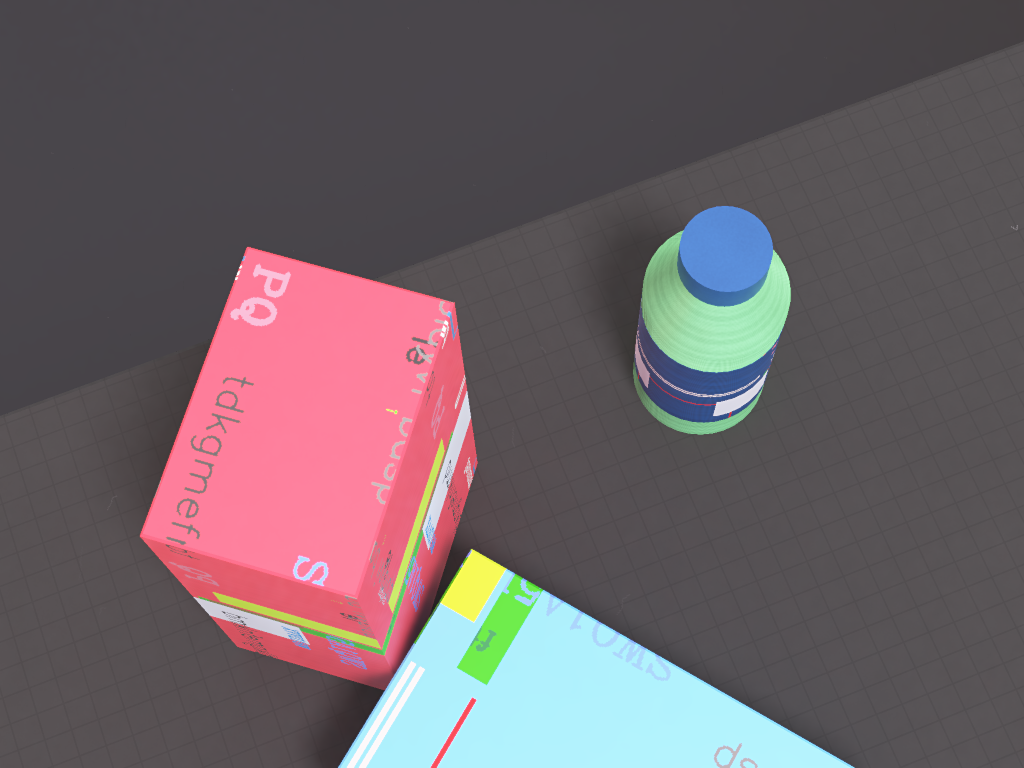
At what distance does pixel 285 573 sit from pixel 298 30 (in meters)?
1.081

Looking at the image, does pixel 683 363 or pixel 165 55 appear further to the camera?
pixel 165 55

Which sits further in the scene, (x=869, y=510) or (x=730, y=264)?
(x=869, y=510)

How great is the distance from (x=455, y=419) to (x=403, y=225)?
2.880ft

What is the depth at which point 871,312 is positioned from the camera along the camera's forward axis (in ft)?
2.318

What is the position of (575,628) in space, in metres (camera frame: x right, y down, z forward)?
(0.021, 0.081, 0.607)

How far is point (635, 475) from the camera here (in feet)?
2.256

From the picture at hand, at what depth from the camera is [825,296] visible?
2.327 ft

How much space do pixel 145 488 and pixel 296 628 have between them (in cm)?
13.1

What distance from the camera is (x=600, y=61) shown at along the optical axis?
1508 millimetres

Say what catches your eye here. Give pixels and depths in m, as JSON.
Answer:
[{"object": "box", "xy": [320, 468], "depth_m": 0.516}]

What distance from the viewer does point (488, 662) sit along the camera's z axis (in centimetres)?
60.4

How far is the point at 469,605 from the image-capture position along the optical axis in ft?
2.004

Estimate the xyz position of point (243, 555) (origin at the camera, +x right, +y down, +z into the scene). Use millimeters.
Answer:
(-75, 48, 509)

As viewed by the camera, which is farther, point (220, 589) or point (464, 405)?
point (464, 405)

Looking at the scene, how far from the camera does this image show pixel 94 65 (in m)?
1.517

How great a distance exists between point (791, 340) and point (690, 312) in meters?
0.113

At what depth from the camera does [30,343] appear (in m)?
1.438
